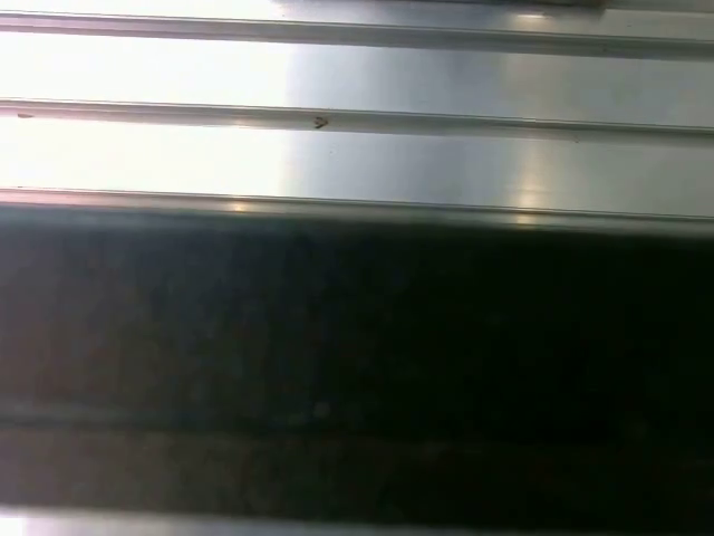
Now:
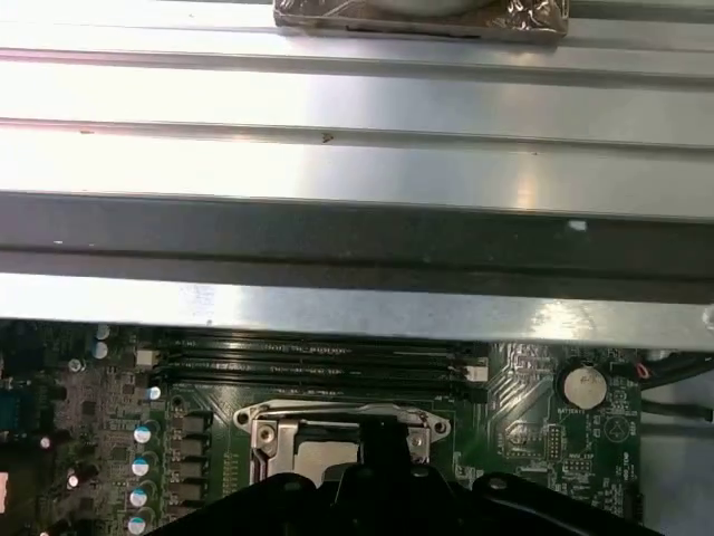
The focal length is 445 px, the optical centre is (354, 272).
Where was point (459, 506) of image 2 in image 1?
on the gripper
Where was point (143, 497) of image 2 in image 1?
out of view
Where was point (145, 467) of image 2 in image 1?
out of view
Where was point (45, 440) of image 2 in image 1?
out of view
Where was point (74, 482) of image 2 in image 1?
out of view
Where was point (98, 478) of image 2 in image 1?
out of view
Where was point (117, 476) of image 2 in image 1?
out of view
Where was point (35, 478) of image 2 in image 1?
out of view
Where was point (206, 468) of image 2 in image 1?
out of view
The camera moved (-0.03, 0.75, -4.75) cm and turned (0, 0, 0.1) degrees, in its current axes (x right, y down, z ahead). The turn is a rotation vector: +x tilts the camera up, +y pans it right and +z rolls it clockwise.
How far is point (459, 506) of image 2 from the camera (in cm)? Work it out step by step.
Same point in image 1: it moves with the camera, so can't triangulate
Estimated depth ≈ 9.8 cm
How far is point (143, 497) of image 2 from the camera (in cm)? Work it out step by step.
Same point in image 1: out of view, so can't triangulate
Estimated depth ≈ 20.0 cm
